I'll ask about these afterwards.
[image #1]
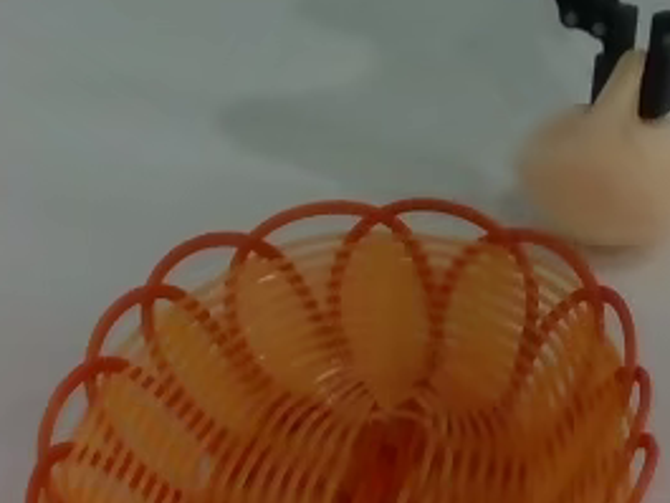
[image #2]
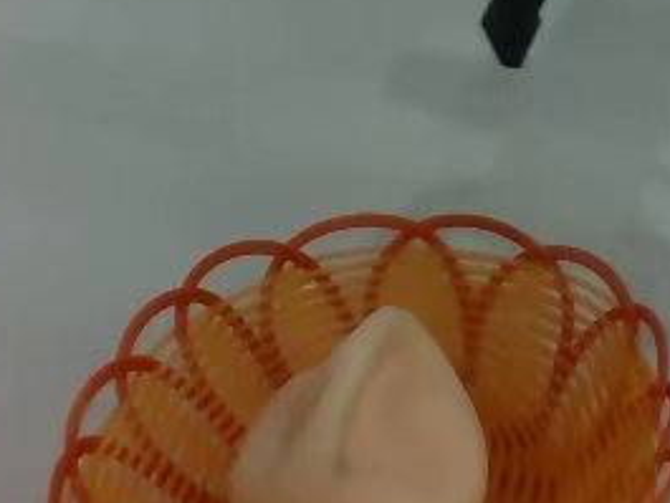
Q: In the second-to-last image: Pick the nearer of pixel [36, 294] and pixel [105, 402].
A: pixel [105, 402]
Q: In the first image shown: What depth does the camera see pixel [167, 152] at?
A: 50.4 centimeters
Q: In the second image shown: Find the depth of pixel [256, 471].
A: 33.6 centimeters
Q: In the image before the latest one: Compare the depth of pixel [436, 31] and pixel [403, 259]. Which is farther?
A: pixel [436, 31]
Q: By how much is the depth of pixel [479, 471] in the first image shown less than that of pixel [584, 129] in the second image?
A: 17.6 centimeters
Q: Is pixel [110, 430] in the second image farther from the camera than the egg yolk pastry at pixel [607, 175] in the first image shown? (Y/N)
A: N
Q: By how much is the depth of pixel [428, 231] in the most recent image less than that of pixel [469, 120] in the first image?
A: 12.6 centimeters
